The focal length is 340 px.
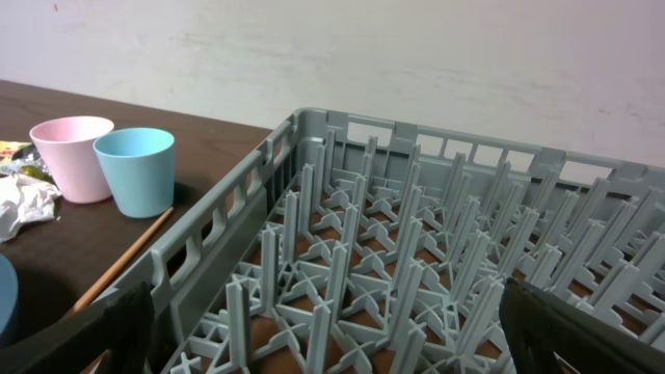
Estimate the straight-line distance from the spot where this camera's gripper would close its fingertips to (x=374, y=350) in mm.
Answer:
188

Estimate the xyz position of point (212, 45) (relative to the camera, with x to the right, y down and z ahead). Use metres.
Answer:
(-0.205, -0.247, 0.593)

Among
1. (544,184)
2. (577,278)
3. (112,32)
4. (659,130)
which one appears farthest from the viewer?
(112,32)

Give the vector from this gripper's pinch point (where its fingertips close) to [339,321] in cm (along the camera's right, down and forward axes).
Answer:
(0.9, 7.6, 17.8)

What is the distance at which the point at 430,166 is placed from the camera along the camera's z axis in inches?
18.02

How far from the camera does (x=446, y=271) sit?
0.339 metres

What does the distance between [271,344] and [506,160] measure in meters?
0.368

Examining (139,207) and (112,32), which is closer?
(139,207)

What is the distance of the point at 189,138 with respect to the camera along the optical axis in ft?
1.903

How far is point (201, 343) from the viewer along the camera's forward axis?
24.1 cm

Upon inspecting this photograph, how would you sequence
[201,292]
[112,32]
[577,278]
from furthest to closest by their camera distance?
[112,32]
[577,278]
[201,292]

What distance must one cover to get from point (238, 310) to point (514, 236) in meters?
0.263

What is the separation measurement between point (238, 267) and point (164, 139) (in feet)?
0.563

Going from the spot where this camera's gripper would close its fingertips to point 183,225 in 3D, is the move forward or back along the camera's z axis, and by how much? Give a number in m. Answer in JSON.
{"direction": "forward", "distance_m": 0.126}

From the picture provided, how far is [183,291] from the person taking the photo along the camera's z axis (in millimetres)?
230

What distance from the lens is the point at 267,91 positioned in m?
0.609

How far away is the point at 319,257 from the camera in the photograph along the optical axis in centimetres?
34.1

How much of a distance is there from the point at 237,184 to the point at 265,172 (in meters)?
0.073

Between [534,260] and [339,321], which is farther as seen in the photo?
[534,260]

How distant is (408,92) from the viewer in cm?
55.1

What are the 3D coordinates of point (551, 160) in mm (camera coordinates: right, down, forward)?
(280, -31, 421)

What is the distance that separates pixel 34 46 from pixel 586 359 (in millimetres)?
959

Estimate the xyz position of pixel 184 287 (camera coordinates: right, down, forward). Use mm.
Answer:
(-99, 70, 231)

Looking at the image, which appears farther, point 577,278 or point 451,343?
point 577,278

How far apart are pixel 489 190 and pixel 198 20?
1.769ft

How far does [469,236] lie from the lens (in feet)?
1.153

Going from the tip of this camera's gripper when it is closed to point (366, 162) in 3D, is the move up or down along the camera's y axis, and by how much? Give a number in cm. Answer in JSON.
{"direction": "up", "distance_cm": 6.3}
